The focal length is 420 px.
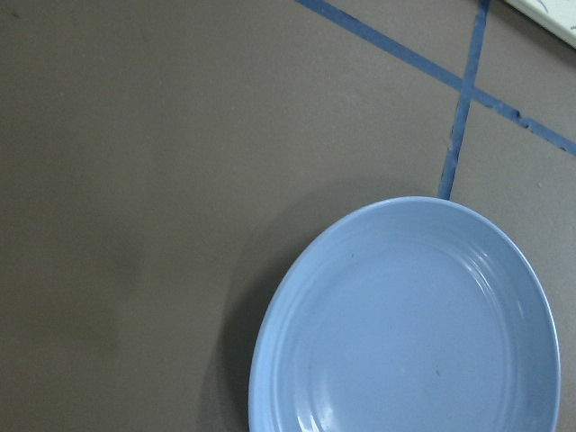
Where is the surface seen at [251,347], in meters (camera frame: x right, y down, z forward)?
(-0.019, 0.070, 0.223)

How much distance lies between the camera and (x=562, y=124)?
1.041 feet

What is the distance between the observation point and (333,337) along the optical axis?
9.28 inches

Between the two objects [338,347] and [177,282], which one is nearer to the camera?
[177,282]

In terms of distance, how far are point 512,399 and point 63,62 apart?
0.333 metres

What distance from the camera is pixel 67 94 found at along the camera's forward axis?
0.203 metres

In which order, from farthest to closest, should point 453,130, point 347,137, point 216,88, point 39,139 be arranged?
1. point 453,130
2. point 347,137
3. point 216,88
4. point 39,139

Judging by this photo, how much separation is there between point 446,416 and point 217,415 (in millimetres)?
144

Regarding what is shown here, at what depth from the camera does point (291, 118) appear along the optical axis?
242 mm

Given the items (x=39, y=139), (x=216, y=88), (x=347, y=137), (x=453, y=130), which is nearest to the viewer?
(x=39, y=139)

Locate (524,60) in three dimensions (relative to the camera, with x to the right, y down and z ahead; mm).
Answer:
(175, -117, 309)

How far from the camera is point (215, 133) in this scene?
0.226 meters

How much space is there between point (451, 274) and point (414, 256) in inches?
1.22

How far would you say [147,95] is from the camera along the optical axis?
216 mm

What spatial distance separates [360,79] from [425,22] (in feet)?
0.224

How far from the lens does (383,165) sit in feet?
0.856

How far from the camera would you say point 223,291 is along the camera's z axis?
0.725 feet

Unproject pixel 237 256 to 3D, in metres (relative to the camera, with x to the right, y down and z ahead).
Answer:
(-0.027, 0.021, 0.225)

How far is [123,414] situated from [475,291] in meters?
0.219

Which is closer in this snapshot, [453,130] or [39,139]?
[39,139]

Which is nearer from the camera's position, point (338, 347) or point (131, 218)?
point (131, 218)

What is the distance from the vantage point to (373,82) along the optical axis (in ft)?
0.862

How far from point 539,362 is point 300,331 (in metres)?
0.172
